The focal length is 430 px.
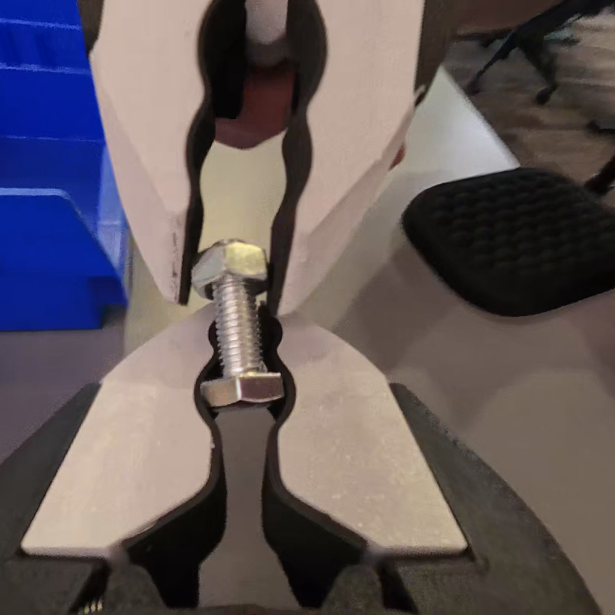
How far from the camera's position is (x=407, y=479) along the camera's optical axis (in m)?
0.074

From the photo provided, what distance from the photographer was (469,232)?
1.109ft

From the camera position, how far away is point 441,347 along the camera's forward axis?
28.6cm

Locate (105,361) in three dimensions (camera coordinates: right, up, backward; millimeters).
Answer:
(-112, -30, -222)

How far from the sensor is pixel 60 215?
0.158 m

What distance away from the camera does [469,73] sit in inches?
100.36

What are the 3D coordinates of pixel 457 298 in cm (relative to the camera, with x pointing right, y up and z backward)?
(9.9, 0.3, -31.9)

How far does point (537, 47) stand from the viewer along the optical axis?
266.4 cm

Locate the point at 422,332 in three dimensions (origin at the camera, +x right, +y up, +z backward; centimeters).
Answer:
(7.0, -1.8, -29.2)

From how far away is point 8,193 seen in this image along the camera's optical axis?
5.74 inches

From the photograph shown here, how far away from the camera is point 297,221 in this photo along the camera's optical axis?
0.312 ft

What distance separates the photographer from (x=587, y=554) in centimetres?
22.3
